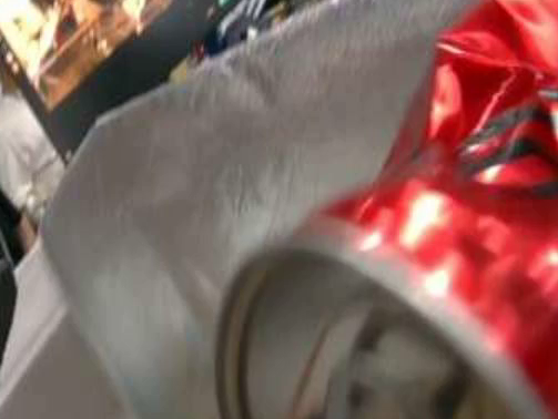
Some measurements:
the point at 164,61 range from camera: 1.40 metres
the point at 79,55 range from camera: 1.29 metres
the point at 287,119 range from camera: 0.27 metres
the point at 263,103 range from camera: 0.27 metres
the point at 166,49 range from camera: 1.40 metres
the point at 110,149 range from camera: 0.29 metres
